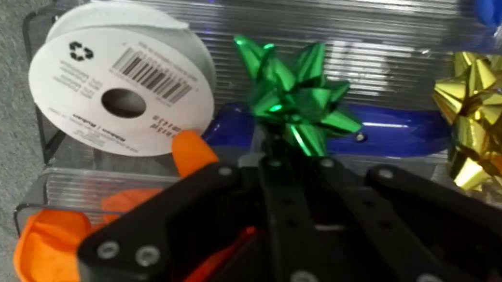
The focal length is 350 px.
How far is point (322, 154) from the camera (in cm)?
13.8
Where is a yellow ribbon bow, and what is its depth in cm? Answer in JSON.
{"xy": [491, 118], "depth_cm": 15.5}
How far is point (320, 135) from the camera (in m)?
0.140
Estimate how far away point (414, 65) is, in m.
0.215
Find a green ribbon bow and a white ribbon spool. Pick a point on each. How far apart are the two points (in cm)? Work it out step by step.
Green ribbon bow: pixel (297, 94), depth ≈ 13.8 cm
White ribbon spool: pixel (117, 94), depth ≈ 15.6 cm
Gap in the image plane ≈ 7.5 cm
Depth gap = 15.6 - 13.8 = 1.8 cm
Distance = √(gap in the image plane² + depth gap²) = √(7.5² + 1.8²) = 7.7 cm
